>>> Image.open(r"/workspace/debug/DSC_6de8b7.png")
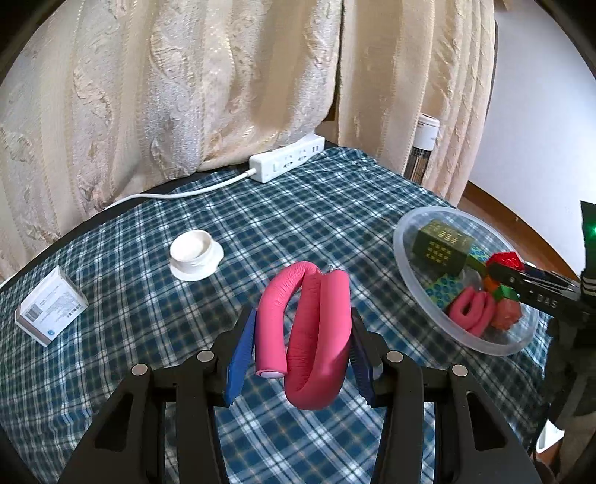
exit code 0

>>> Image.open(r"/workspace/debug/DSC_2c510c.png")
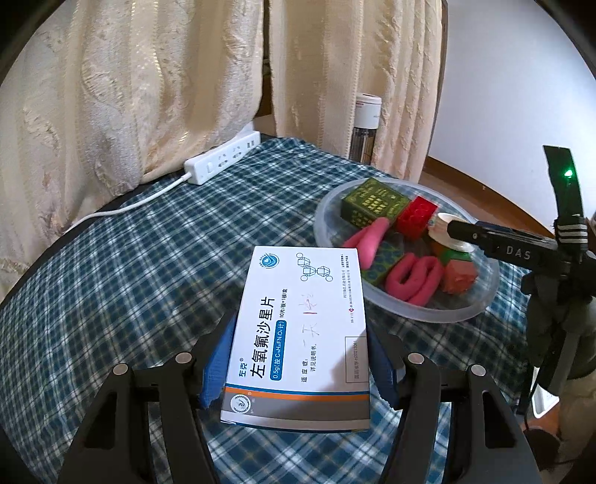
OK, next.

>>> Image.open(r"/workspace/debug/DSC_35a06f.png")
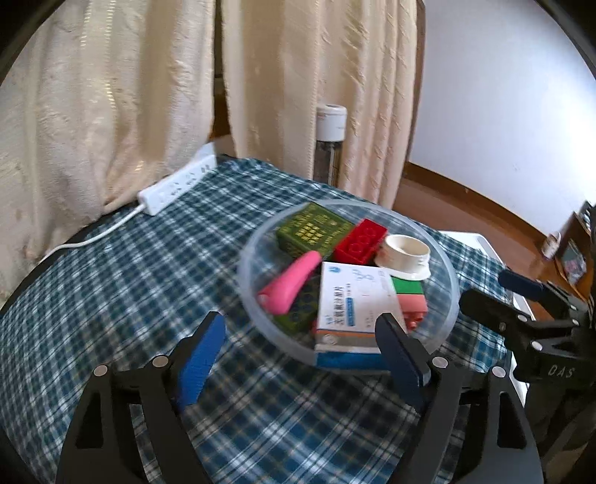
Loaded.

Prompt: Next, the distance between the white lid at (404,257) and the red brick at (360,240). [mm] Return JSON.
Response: {"answer_mm": 53}

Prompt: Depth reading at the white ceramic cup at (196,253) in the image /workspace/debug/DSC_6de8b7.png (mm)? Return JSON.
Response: {"answer_mm": 225}

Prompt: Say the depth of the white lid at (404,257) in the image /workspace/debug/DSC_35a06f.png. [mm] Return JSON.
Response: {"answer_mm": 200}

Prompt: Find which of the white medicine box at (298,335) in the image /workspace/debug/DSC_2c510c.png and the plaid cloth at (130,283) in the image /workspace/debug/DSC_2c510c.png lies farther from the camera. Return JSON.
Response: {"answer": "plaid cloth"}

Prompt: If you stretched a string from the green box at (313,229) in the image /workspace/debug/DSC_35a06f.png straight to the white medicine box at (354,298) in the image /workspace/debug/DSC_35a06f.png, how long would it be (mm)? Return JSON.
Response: {"answer_mm": 102}

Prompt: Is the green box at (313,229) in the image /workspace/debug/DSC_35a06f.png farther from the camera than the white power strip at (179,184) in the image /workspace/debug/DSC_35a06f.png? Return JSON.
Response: {"answer": false}

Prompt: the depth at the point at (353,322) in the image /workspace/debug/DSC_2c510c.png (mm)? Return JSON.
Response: {"answer_mm": 103}

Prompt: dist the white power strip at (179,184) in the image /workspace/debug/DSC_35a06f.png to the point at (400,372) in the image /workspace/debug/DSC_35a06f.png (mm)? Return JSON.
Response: {"answer_mm": 428}

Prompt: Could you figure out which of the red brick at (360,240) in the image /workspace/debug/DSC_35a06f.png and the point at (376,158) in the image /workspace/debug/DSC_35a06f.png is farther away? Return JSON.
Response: {"answer": "point at (376,158) in the image /workspace/debug/DSC_35a06f.png"}

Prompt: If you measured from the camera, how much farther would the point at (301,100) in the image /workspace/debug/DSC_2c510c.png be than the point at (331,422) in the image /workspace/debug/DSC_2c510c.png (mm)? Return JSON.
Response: {"answer_mm": 424}

